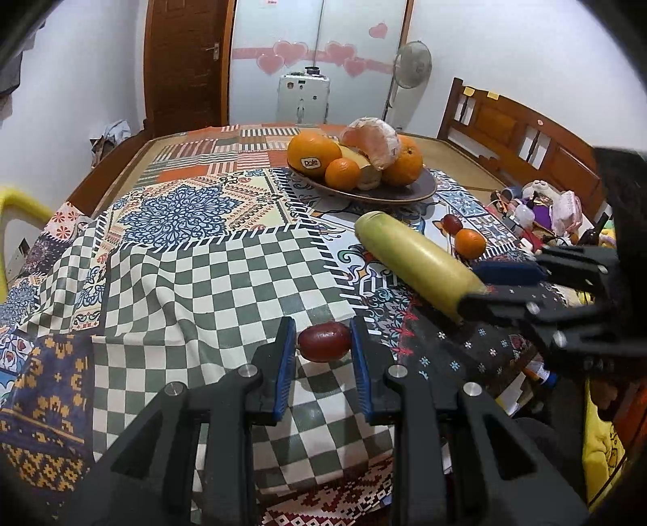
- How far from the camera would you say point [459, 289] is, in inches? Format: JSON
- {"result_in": 5.5}
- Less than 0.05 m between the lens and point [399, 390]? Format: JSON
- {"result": false}
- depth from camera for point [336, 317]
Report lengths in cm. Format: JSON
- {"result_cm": 15.8}
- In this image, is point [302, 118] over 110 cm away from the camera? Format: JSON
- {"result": true}
